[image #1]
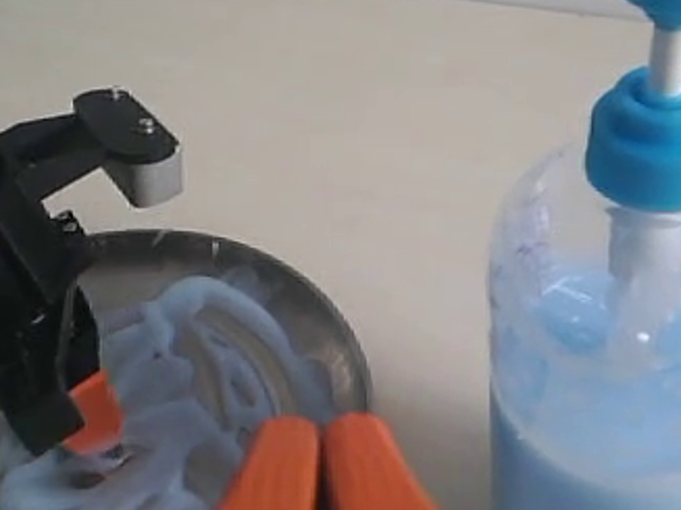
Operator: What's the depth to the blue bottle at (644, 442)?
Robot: Approximately 282 millimeters.
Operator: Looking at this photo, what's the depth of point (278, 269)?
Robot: Approximately 502 millimeters.
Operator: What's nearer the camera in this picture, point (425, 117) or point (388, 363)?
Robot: Point (388, 363).
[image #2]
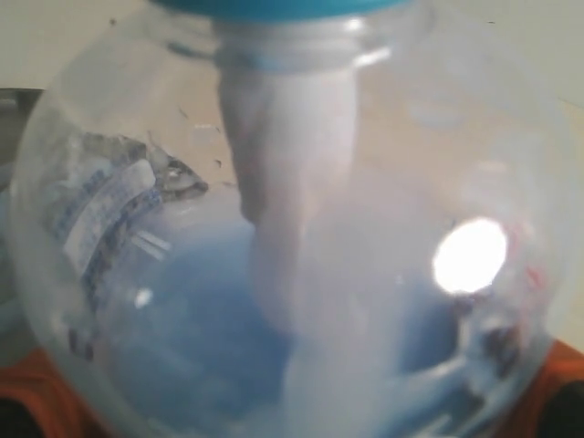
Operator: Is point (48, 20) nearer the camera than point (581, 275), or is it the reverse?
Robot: Point (581, 275).
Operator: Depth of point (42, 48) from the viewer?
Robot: Approximately 358 millimeters.
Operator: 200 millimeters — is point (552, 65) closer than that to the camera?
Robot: Nope.
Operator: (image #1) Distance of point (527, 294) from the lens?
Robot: Approximately 283 millimeters.
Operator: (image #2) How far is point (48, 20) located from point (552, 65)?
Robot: Approximately 450 millimeters.
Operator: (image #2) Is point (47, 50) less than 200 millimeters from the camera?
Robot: Nope.
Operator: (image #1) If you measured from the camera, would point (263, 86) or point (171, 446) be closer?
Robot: Point (171, 446).
